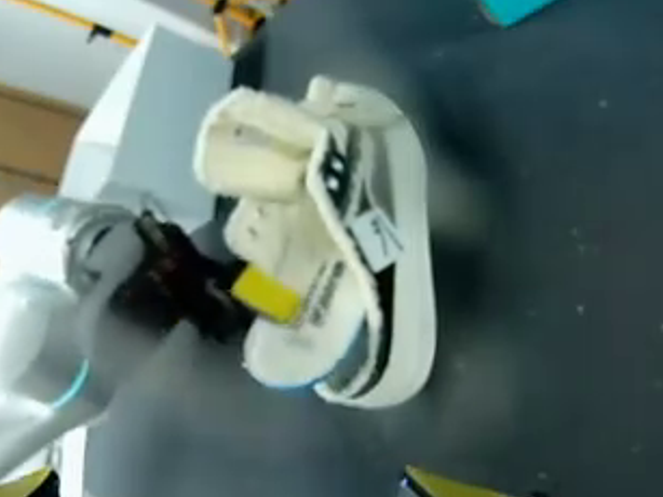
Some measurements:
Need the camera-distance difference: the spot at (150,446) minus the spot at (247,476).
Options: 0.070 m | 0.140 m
0.140 m
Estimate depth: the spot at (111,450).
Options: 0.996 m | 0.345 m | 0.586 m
0.586 m
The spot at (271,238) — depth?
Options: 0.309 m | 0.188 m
0.309 m
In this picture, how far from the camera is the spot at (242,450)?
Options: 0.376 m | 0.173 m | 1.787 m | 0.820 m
0.376 m
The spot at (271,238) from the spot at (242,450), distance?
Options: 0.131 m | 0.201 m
0.201 m
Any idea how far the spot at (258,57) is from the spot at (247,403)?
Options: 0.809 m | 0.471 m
0.471 m
